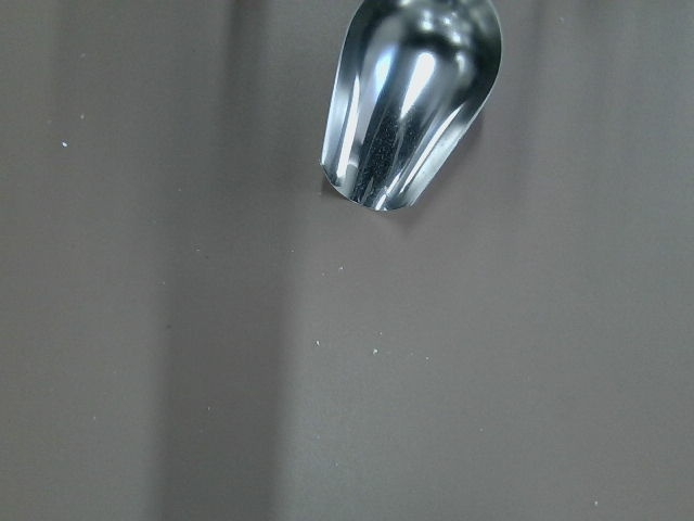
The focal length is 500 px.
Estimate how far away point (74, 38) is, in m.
0.347
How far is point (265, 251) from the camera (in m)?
0.350
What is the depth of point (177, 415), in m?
0.357
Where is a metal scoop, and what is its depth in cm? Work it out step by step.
Location: (420, 60)
Edges: (335, 84), (476, 114)
Span in pixels = sqrt((476 - 335)^2 + (114 - 84)^2) = 144 px
Physical span: about 9.1 cm
Depth = focal length * physical span / span in pixels = 500 * 9.1 / 144 = 31.6 cm
